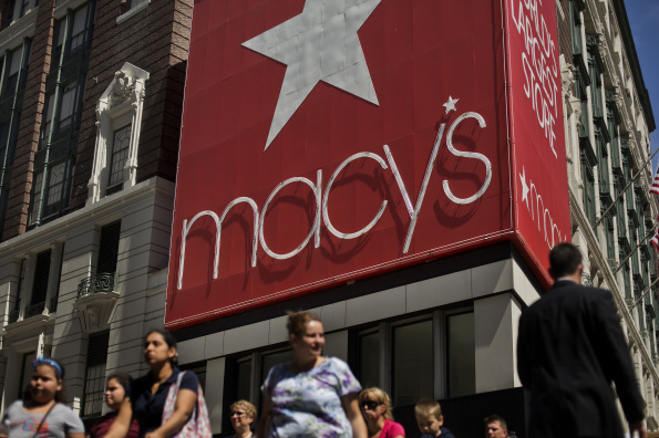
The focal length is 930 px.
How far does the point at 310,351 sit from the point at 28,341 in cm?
2934

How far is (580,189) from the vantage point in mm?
34692

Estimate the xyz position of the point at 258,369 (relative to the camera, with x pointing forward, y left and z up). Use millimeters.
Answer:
(25592, 1954, -4168)

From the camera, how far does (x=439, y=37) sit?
78.4 ft

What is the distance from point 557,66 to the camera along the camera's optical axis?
101ft

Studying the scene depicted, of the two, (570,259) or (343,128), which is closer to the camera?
(570,259)

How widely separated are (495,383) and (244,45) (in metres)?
14.3

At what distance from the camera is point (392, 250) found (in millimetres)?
22766

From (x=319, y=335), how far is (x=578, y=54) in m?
35.7

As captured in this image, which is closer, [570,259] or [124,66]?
[570,259]

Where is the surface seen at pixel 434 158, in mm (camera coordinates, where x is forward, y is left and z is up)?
(22612, -2557, 1467)

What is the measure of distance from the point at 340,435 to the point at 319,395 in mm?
330

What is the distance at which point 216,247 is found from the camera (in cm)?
2714

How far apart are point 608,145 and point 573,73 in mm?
9396

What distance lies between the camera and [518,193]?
70.6 feet

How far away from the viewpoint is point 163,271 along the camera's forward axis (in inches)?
1135

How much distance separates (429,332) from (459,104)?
5605mm

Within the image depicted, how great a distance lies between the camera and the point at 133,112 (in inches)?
1294

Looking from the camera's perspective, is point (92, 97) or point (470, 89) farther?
point (92, 97)

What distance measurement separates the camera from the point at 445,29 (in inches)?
940

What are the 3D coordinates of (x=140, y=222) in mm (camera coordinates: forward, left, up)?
(30622, 6242, -128)

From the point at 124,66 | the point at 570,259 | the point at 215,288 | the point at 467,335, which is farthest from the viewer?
the point at 124,66

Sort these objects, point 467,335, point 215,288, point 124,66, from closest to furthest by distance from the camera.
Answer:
point 467,335 → point 215,288 → point 124,66
